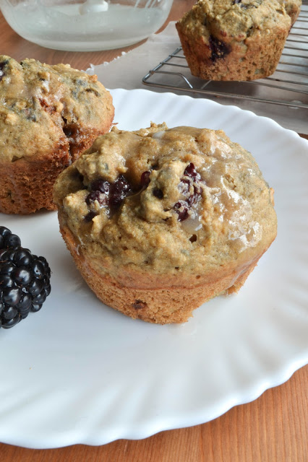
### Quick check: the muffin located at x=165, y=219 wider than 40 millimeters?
Yes.

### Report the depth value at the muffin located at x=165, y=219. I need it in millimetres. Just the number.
227

